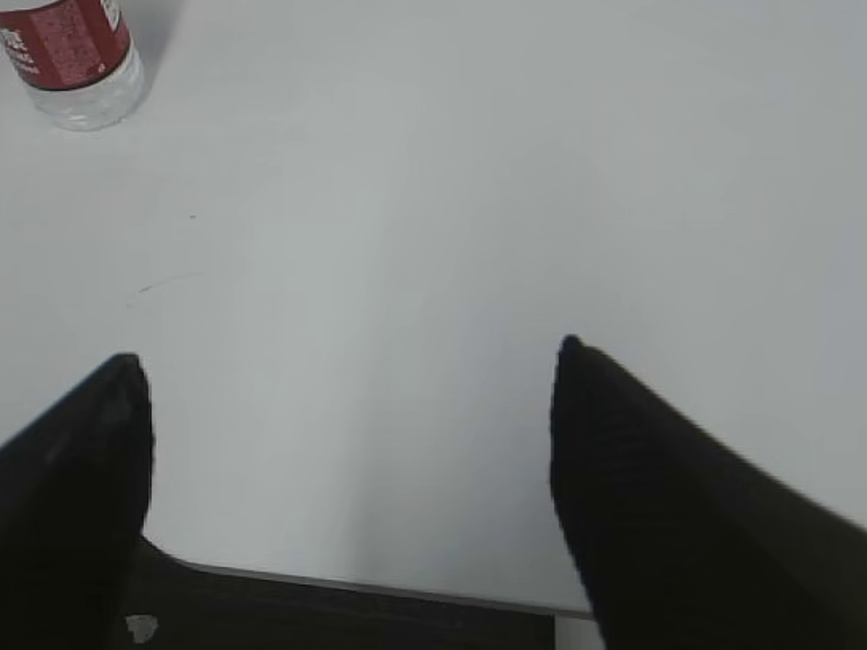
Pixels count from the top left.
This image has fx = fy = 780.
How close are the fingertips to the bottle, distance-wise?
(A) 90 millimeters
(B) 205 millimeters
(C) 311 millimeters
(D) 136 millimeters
(C) 311 millimeters
